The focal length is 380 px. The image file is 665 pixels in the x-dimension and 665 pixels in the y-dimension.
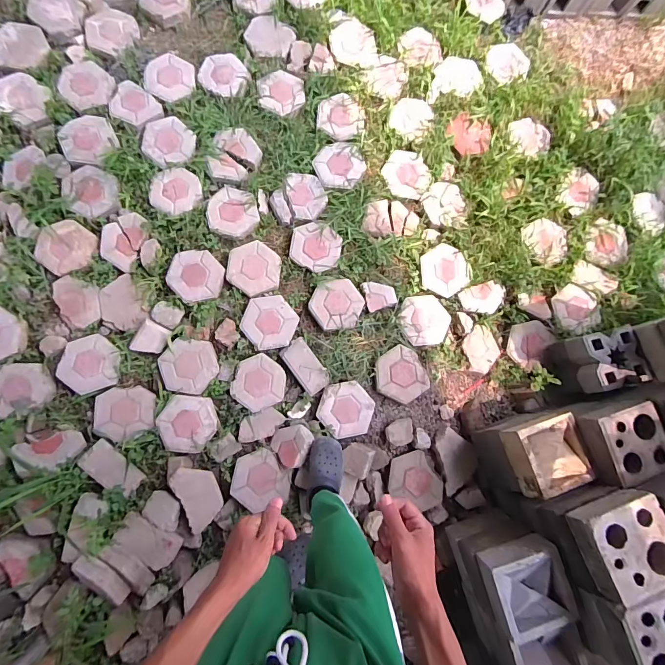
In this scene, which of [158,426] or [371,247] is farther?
[371,247]

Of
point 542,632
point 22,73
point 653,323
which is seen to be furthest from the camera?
point 22,73

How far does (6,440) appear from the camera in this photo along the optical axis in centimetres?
124.3

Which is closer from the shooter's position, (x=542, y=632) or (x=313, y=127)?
(x=542, y=632)

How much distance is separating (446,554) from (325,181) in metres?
1.435

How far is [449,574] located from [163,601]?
94.7 cm

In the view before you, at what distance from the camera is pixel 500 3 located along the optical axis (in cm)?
164.7

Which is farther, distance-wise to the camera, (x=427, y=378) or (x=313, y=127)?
(x=313, y=127)

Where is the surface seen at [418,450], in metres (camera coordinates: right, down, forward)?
(0.310, 0.424, 1.361)

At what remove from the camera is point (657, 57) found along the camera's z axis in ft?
5.505

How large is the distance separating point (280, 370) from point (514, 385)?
0.910m

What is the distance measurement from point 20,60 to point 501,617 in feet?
8.194

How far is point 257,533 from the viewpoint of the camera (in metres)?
0.504

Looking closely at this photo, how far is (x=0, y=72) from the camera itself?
142.9 centimetres

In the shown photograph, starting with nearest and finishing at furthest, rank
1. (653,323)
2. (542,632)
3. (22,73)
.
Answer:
(542,632)
(653,323)
(22,73)

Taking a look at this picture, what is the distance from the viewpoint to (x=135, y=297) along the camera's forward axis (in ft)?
4.588

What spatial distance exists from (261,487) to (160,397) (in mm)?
481

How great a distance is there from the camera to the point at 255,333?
4.665 feet

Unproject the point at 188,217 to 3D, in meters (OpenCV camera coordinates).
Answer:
(-0.557, -0.444, 1.461)

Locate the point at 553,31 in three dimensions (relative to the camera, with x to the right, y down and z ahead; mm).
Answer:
(985, -1336, 1682)

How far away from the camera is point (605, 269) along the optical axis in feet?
5.119

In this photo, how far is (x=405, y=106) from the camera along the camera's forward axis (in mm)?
1542

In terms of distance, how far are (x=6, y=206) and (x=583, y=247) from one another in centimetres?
221.2
